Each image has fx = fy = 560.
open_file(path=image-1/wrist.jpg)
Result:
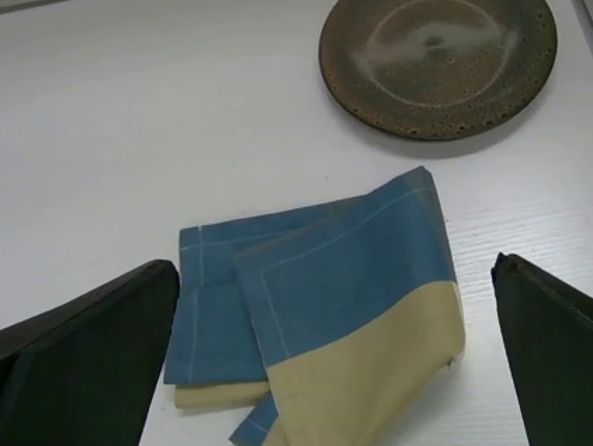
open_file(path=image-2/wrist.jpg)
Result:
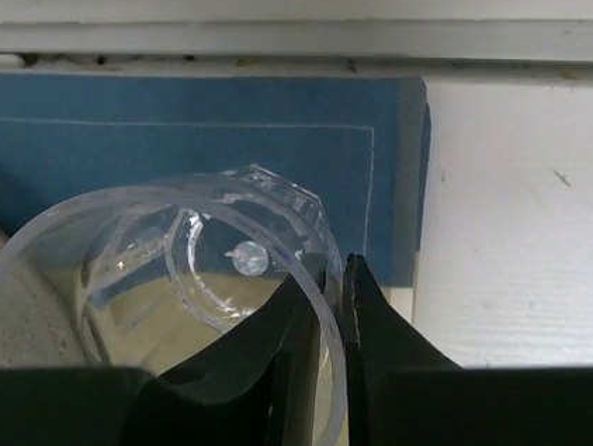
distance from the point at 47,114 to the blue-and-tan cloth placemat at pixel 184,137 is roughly 6.3 centimetres
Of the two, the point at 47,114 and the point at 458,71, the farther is the point at 47,114.
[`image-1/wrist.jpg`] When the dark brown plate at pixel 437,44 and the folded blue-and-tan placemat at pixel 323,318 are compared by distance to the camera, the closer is the folded blue-and-tan placemat.
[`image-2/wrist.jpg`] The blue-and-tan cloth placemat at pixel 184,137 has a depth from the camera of 23.4 centimetres.
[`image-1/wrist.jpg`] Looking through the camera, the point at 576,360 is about 9.1 centimetres away.
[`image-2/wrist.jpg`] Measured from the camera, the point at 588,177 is 20.2 centimetres away.
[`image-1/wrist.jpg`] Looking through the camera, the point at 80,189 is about 60.5 centimetres away.
